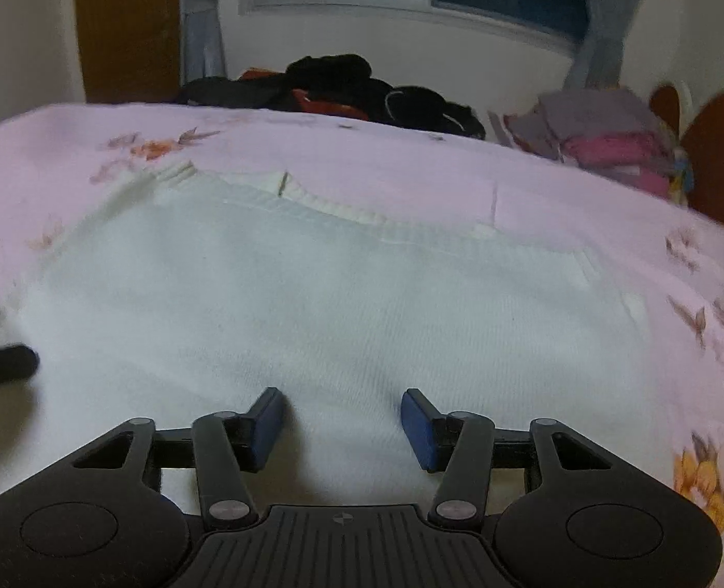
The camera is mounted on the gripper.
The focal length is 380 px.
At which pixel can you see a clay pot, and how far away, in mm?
not in frame
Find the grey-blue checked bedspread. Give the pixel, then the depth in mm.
not found
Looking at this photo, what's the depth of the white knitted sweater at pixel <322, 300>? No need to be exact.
206 mm
